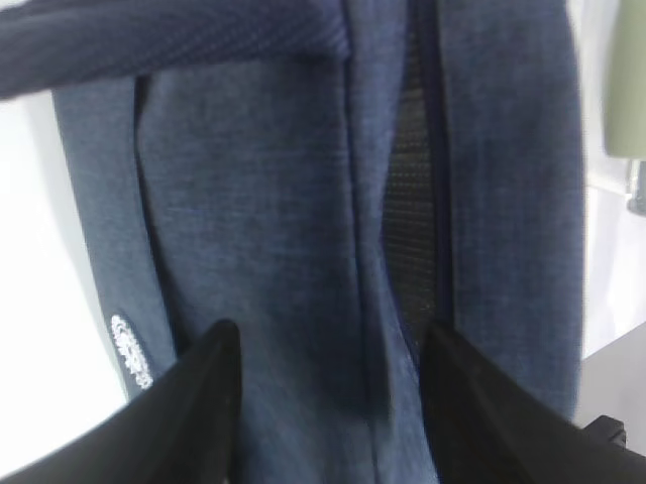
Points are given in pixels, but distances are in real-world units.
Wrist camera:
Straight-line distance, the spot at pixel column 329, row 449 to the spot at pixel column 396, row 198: 61 mm.
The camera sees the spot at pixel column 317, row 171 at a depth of 97 mm.
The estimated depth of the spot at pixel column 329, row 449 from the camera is 118 mm.
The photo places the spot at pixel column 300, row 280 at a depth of 107 mm.
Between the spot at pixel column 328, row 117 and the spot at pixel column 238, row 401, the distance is 67 mm.
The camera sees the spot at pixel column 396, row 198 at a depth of 108 mm.
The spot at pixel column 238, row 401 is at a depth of 114 mm.
